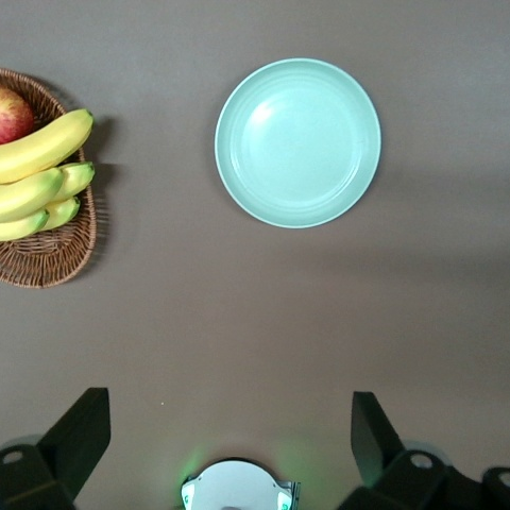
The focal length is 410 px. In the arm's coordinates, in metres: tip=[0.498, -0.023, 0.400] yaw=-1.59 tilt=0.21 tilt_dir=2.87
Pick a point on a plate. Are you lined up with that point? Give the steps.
Plate: at (298, 143)
Spot straight below the gripper: (264, 224)
Gap right in the image ≈ 0.043 m
Gap up in the image ≈ 0.099 m
Image right, in the arm's axes = (cos(yaw), sin(yaw)) = (cos(-1.59), sin(-1.59)) = (-0.019, -1.000)
Image up, in the arm's axes = (-sin(yaw), cos(yaw)) = (1.000, -0.019)
Move = gap right * image right + gap up * image up = 0.043 * (-0.019, -1.000) + 0.099 * (1.000, -0.019) = (0.098, -0.045) m
New position = tip + move = (0.498, -0.023) + (0.098, -0.045) = (0.596, -0.068) m
Length of the move = sqrt(0.098^2 + (-0.045)^2) = 0.108 m
Lined up (within 0.02 m)? 0.108 >= 0.02, so no
